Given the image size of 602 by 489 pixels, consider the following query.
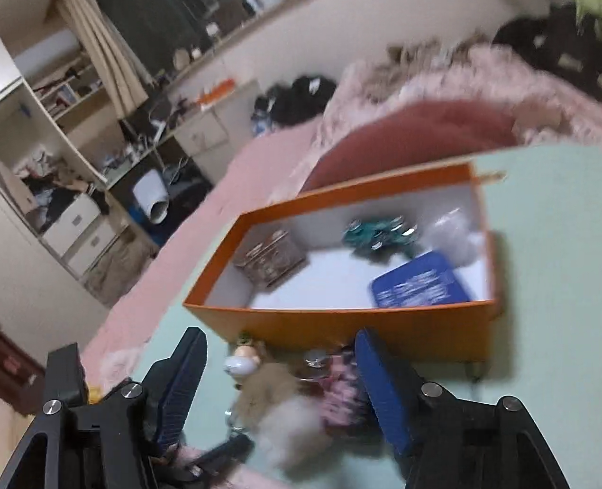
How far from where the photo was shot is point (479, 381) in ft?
0.47

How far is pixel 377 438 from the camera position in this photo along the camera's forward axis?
151 millimetres

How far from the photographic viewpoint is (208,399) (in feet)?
0.79

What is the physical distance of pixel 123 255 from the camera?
5.331 ft

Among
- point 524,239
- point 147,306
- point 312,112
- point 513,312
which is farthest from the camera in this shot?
point 312,112

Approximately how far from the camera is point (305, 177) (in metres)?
0.76

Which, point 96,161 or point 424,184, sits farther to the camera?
point 96,161

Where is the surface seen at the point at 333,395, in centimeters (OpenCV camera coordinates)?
(2.0, 8.8, 15.3)

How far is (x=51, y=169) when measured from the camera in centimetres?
125.5

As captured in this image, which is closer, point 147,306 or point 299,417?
point 299,417

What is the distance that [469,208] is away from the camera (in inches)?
8.48

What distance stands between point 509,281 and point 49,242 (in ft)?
6.44

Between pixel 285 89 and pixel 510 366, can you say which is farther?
pixel 285 89

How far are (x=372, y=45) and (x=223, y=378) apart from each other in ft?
4.54

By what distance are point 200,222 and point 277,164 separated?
35.3 cm

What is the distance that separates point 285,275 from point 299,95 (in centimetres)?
118.2

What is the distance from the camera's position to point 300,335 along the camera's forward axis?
0.649 feet

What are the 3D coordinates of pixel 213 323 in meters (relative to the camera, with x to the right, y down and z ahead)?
(-0.079, 0.072, 0.247)

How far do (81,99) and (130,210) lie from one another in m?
0.94

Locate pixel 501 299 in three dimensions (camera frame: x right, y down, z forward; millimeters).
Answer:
(147, 39, 171)

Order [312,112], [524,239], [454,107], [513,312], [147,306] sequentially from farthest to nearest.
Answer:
[312,112], [147,306], [454,107], [524,239], [513,312]

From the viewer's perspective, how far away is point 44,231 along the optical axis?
1208mm

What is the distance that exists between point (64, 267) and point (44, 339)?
20.17 inches
